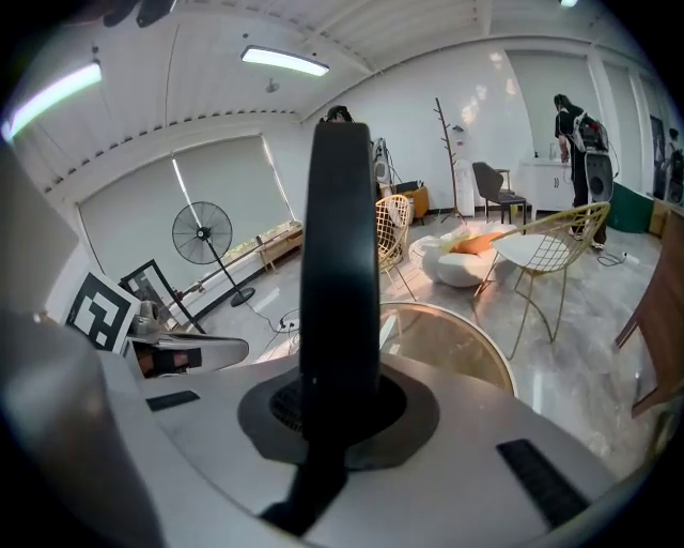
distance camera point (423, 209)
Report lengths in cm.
Close to 238.9 cm.
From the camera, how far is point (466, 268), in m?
0.774 m or so.
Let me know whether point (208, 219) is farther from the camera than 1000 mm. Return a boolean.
true
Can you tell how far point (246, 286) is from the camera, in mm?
The camera is 2459 mm from point (246, 286).
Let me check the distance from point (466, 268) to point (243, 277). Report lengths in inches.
Around 116.0 in, point to point.
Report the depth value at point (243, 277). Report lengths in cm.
Somewhere near 249.2 cm.
